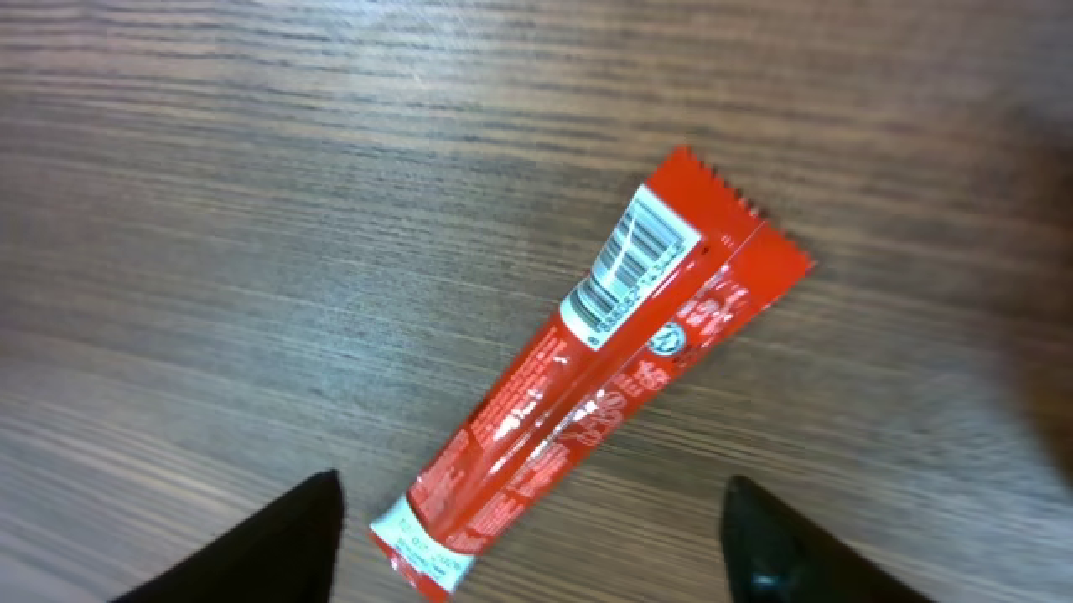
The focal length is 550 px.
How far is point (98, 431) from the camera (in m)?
0.21
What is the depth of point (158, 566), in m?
0.24
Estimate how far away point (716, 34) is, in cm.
9.7
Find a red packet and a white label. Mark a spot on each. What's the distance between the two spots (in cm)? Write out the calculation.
Red packet: at (694, 267), depth: about 11.0 cm
White label: at (649, 243), depth: about 11.1 cm
Gap across the image: about 1.0 cm
Depth gap = 11.1 - 11.0 = 0.1 cm
Straight-line distance = sqrt(gap across the image^2 + depth gap^2) = sqrt(1.0^2 + 0.1^2) = 1.0 cm
